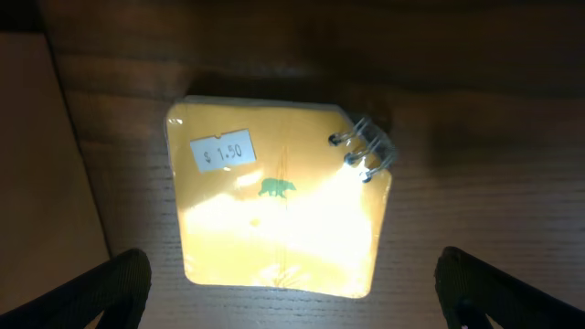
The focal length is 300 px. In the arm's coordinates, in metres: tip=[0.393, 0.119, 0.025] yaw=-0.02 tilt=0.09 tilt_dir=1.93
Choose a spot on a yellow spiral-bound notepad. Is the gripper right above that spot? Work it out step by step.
Yellow spiral-bound notepad: pixel (281, 209)
Going straight down, the gripper lands at: (291, 237)
Error right in the picture ≈ -0.004 m
Error up in the picture ≈ 0.012 m
Picture right, in the arm's axes = (cos(yaw), sin(yaw)) = (cos(-0.02), sin(-0.02)) = (1.000, -0.020)
Picture up, in the arm's axes = (-sin(yaw), cos(yaw)) = (0.020, 1.000)
Move = error right · picture right + error up · picture up = -0.004 · (1.000, -0.020) + 0.012 · (0.020, 1.000) = (-0.004, 0.012) m
Target = tip + move = (0.393, 0.119) + (-0.004, 0.012) = (0.389, 0.131) m
Distance to move = √((-0.004)² + 0.012²) = 0.013 m
Lined up (within 0.02 m)? 0.013 < 0.02, so yes
